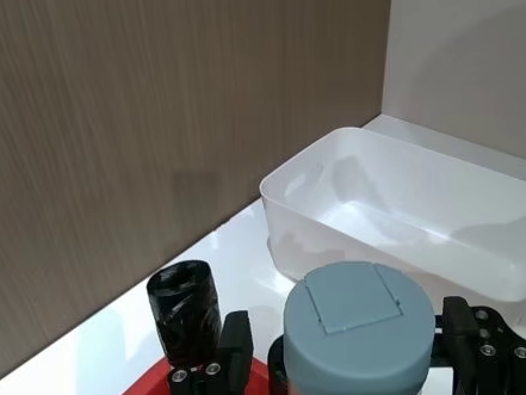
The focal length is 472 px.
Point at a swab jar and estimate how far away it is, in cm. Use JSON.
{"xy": [358, 333], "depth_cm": 15.9}
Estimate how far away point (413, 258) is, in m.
0.600
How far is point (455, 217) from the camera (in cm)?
60.8
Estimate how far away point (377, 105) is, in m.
0.909
